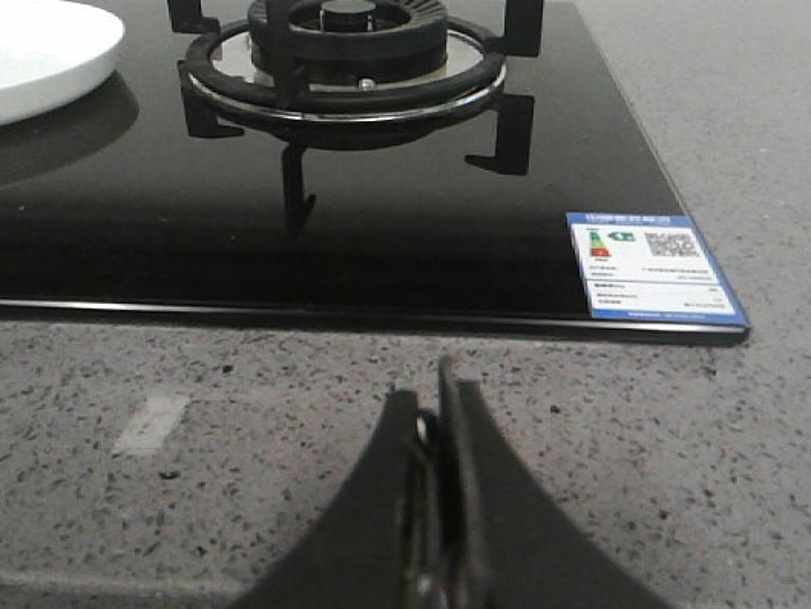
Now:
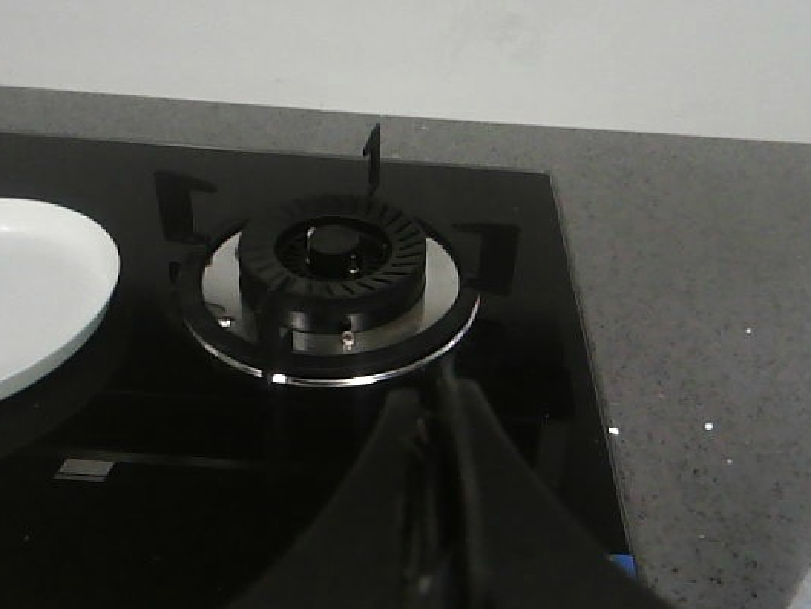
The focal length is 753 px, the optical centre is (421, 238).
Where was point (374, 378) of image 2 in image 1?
[397, 115]
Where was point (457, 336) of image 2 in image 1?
[485, 90]
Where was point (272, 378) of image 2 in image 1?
[286, 114]
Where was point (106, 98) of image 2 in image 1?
out of view
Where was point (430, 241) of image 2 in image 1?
[450, 30]
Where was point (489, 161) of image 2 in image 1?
hidden
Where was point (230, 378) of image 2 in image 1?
[243, 117]
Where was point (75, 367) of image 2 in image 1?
[79, 112]
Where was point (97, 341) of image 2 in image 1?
[102, 97]
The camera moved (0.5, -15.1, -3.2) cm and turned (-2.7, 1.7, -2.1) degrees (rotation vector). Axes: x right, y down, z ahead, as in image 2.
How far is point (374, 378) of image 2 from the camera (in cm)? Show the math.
Same point in image 1: (397, 115)
Lens distortion: small
Without the rotation = (397, 115) rotated by (2.7, -1.7, 2.1) degrees = (380, 77)
Disparity in y = 77 - 378 = -301 px
Pixels from centre = 77 - 238 = -161 px
Depth = (focal length * move down - pixels from centre * move ahead) / disparity = (753 * (-15.1) - (-161) * (-3.2)) / (-301) = (-11370.3 - 515.2) / (-301) = -11885.5 / (-301) = 39.5 cm
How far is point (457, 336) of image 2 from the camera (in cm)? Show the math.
Same point in image 1: (485, 90)
Lens distortion: small
Without the rotation = (485, 90) rotated by (2.7, -1.7, 2.1) degrees = (469, 55)
Disparity in y = 55 - 336 = -281 px
Pixels from centre = 55 - 238 = -183 px
Depth = (focal length * move down - pixels from centre * move ahead) / disparity = (753 * (-15.1) - (-183) * (-3.2)) / (-281) = (-11370.3 - 585.6) / (-281) = -11955.9 / (-281) = 42.5 cm
